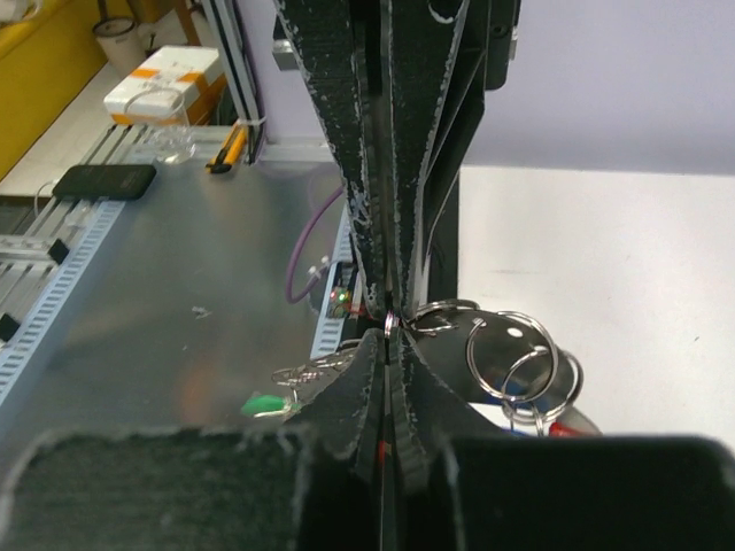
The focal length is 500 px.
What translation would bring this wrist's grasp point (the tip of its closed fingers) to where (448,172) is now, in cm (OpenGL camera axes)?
(1.9, 5.1, -0.4)

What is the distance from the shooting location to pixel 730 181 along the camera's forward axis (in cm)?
69.0

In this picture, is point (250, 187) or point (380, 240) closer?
point (380, 240)

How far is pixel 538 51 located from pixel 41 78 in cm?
241.6

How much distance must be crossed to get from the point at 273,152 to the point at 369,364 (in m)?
0.752

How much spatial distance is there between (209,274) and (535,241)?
43.3 cm

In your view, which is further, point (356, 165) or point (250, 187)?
point (250, 187)

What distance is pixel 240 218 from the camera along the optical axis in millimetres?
724

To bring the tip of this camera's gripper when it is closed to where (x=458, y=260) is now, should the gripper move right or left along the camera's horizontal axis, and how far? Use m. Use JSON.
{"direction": "right", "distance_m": 0.113}

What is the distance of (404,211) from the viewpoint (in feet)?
0.413

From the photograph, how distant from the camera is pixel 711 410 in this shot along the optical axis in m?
0.485

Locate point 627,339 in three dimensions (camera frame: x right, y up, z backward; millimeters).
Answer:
(295, -72, -545)

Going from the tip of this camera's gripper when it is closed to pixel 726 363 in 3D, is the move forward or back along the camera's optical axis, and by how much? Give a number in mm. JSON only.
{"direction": "forward", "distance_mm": 367}

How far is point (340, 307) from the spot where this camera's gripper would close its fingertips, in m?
0.463

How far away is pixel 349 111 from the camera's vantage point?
4.63 inches

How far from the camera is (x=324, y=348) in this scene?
1.888 feet

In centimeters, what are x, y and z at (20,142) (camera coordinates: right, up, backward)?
(-152.0, 58.1, -223.7)

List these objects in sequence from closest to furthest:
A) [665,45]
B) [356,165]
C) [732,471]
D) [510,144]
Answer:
[732,471] → [356,165] → [665,45] → [510,144]

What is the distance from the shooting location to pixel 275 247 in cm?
68.3

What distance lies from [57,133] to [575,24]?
96.36 inches

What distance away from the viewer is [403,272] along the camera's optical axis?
13.4 cm

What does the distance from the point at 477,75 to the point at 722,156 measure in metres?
0.773

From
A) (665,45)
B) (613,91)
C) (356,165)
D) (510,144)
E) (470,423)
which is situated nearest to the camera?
(470,423)

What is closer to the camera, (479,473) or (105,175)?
(479,473)

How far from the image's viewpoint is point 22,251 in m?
0.700

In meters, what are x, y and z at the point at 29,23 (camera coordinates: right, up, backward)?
(-1.447, 1.080, -2.190)

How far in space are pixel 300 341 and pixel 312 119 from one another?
0.386 meters
